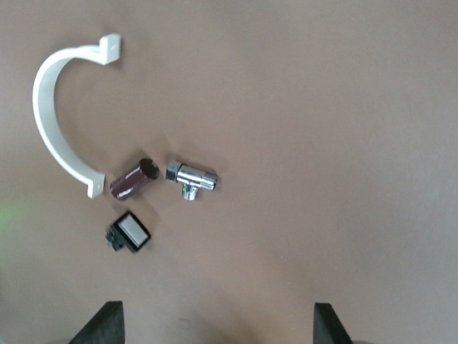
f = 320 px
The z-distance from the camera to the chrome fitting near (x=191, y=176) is 368 millimeters.
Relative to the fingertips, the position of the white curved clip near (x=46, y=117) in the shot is higher.
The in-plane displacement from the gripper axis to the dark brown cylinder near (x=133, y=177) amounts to 115 millimeters to the left and 67 millimeters up.
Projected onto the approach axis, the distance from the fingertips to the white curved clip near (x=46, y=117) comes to 238 millimeters.
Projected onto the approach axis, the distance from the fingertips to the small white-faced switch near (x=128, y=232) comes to 260 millimeters.
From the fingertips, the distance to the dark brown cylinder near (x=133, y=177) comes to 259 millimeters.
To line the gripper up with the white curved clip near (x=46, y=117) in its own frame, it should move 225 millimeters to the left and 141 millimeters up.
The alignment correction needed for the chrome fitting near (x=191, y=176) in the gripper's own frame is 44 millimeters to the left and 69 millimeters up.
